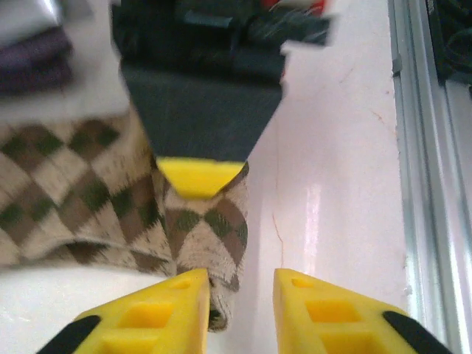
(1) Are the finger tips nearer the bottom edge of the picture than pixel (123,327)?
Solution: No.
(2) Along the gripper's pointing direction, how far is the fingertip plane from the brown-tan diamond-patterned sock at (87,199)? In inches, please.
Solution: 1.9 in.
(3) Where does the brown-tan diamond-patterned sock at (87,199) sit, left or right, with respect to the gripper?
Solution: Left.
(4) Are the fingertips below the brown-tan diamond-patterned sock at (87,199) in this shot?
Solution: Yes.
